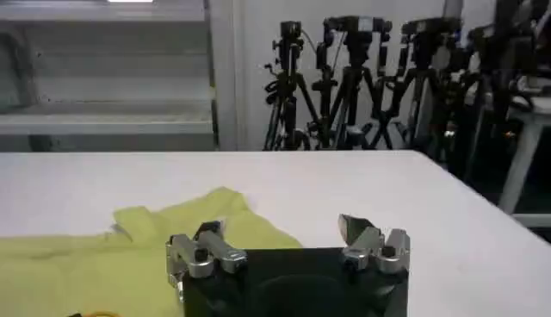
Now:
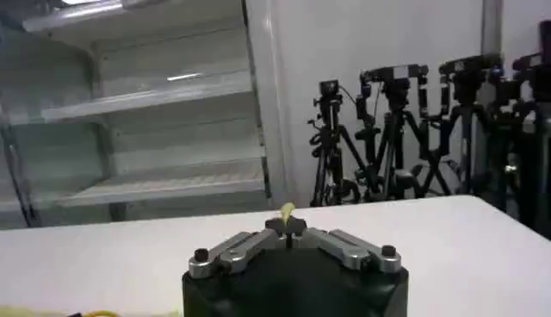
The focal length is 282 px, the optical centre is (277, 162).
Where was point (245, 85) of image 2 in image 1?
[198, 12]
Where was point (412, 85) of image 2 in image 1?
[374, 41]
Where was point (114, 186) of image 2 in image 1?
[34, 115]
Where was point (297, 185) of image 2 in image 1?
[248, 131]
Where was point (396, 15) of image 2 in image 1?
out of view
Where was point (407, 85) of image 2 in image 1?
[370, 40]
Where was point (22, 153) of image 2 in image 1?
out of view
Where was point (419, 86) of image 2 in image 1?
[381, 43]
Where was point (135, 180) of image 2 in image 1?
[62, 111]
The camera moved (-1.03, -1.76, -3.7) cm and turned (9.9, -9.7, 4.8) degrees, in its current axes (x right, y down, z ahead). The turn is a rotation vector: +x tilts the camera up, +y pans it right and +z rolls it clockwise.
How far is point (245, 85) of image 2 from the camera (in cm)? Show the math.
Same point in image 1: (198, 12)
Lens distortion: small
Without the rotation = (198, 12) rotated by (-9.9, 9.7, -4.8) degrees = (242, 78)
Disparity in y = 78 − 85 = -7 px, too small to triangulate
Depth ≈ 99.9 cm
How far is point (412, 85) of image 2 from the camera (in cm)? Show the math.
Same point in image 1: (374, 41)
Lens distortion: small
Without the rotation = (374, 41) rotated by (-9.9, 9.7, -4.8) degrees = (414, 79)
Disparity in y = 79 − 85 = -6 px, too small to triangulate
Depth ≈ 135.6 cm
